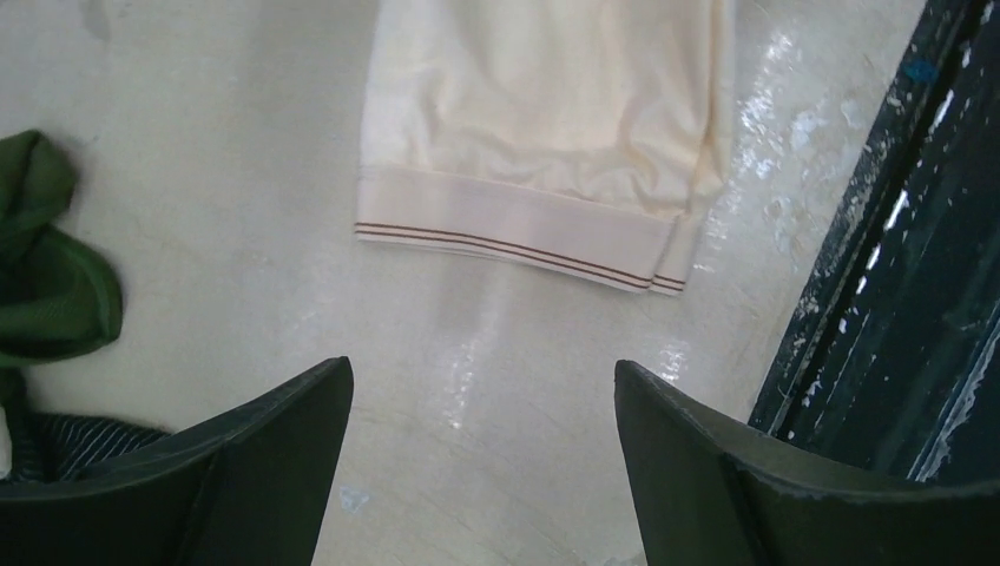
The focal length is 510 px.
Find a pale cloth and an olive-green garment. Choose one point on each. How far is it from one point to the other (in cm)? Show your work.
Pale cloth: at (546, 126), depth ≈ 24.1 cm
Olive-green garment: at (60, 291), depth ≈ 24.8 cm
Offset across the image ≈ 25.1 cm
Depth offset = 24.8 - 24.1 = 0.7 cm
Total distance = √(offset across the image² + depth offset²) = √(25.1² + 0.7²) = 25.1 cm
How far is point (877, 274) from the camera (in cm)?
23.5
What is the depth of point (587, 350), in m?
0.254
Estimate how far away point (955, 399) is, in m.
0.235
